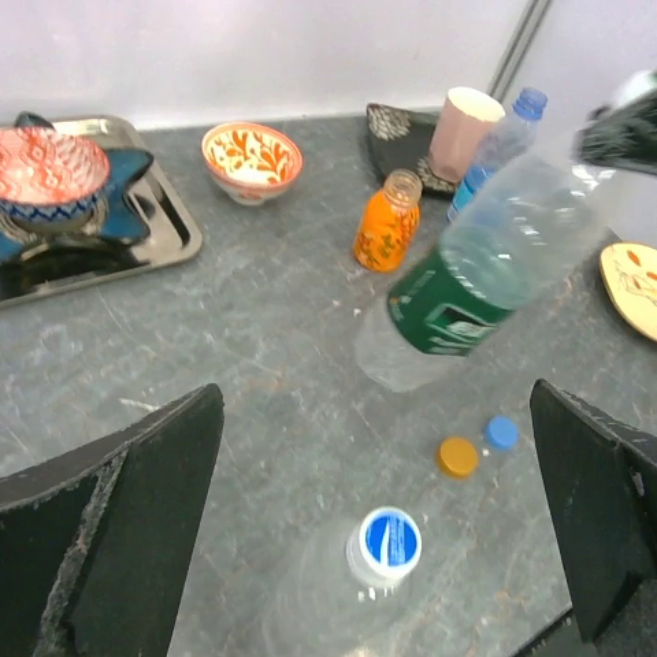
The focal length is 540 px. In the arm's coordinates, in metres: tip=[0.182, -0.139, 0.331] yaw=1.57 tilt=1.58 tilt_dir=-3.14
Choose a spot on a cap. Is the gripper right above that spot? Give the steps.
Cap: at (382, 550)
Where the gripper would land: (260, 632)
Error right in the picture ≈ 0.033 m
Error up in the picture ≈ -0.004 m
Picture right, in the arm's axes = (cos(yaw), sin(yaw)) = (cos(1.57), sin(1.57)) = (0.001, 1.000)
Picture up, in the arm's axes = (-sin(yaw), cos(yaw)) = (-1.000, 0.001)
Move = error right * picture right + error up * picture up = 0.033 * (0.001, 1.000) + (-0.004) * (-1.000, 0.001) = (0.004, 0.033) m
Target = tip + move = (0.182, -0.139) + (0.004, 0.033) = (0.186, -0.106) m
Distance to move = sqrt(0.004^2 + 0.033^2) = 0.033 m
Lined up (within 0.02 m)? 0.033 >= 0.02, so no
